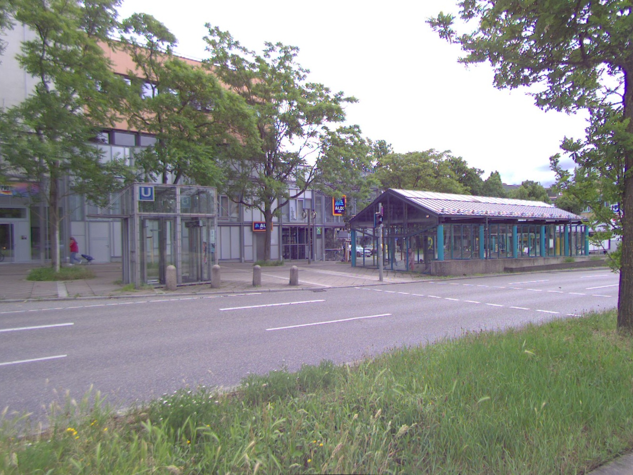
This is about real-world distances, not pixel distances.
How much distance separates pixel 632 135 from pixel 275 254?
2878 centimetres

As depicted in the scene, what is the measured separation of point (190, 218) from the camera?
17.0 m

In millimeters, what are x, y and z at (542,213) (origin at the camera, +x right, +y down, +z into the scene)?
(15392, -1561, 25606)

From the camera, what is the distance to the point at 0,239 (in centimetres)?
2336

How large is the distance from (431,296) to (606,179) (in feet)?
20.5

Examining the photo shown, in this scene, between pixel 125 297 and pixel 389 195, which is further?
pixel 389 195

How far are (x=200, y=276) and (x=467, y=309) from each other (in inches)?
412

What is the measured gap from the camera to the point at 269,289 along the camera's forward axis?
13591 mm

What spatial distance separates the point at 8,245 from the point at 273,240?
16.7 m

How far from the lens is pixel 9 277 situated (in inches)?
607

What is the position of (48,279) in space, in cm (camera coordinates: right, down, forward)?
(-998, 150, 1518)

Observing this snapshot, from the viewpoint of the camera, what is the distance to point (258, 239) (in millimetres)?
32361

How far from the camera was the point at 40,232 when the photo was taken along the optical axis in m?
24.0

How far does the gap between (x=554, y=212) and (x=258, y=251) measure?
74.4 feet

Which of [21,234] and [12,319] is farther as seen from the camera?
[21,234]

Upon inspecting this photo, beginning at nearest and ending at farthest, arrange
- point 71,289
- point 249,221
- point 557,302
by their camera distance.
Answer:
point 557,302, point 71,289, point 249,221

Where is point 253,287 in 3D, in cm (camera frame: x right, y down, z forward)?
(-218, 168, 1379)

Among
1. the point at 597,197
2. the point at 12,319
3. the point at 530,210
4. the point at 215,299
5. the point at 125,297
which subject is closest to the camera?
the point at 597,197

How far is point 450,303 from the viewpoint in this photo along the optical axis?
956 cm

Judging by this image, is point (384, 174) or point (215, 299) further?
point (384, 174)

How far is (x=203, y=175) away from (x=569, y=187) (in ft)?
50.0

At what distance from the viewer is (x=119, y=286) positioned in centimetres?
1300

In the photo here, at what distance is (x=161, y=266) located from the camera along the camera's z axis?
52.7 feet
